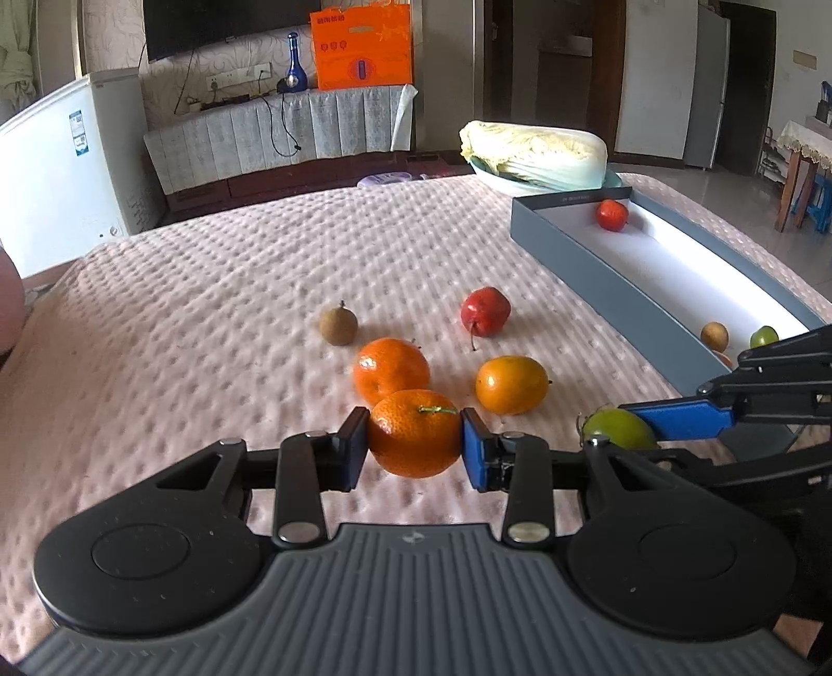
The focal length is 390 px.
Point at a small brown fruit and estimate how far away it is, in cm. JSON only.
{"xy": [337, 324], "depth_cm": 24.6}
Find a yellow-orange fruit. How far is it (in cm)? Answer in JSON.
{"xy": [510, 384], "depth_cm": 19.2}
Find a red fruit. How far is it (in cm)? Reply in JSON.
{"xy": [485, 311], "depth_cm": 24.2}
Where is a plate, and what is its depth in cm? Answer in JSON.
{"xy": [513, 185], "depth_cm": 40.4}
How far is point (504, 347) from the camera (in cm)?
24.9
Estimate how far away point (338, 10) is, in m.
1.16
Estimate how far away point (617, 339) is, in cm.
24.9
